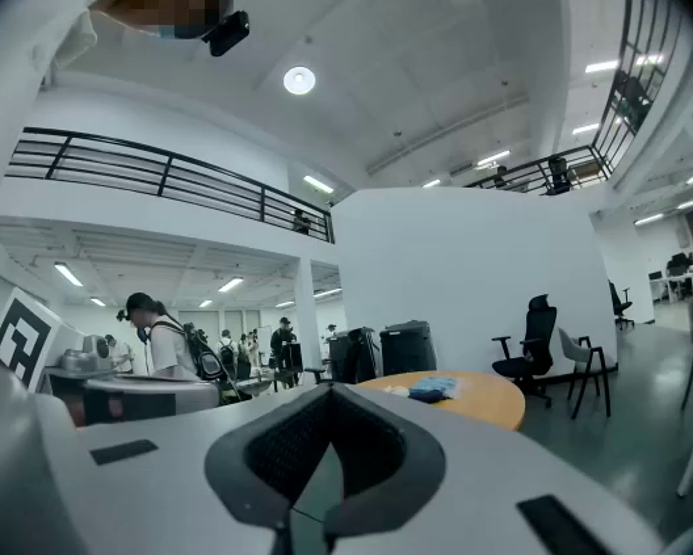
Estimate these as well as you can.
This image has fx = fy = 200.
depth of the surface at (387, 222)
It's roughly 10.2 ft from the lens.
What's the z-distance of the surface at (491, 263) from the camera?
Close to 7.2 ft.
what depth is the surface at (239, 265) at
The surface at (239, 265) sits about 11.0 ft away.
